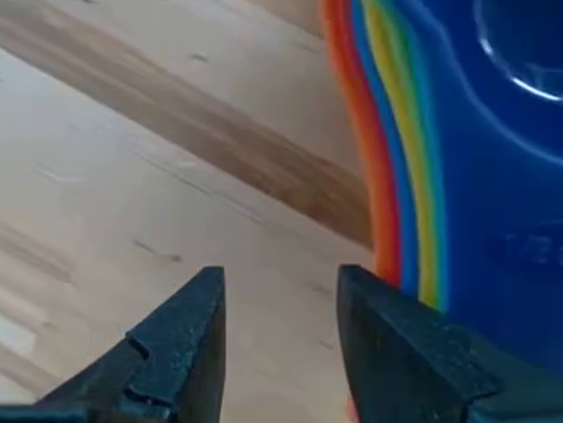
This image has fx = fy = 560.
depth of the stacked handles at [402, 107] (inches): 3.5
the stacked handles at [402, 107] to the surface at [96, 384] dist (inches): 2.4
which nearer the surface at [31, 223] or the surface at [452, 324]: surface at [452, 324]
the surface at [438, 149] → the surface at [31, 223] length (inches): 5.1
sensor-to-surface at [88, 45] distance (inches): 6.0
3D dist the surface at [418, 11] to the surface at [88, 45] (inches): 4.2
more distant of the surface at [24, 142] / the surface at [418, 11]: surface at [24, 142]
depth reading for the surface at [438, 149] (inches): 3.4
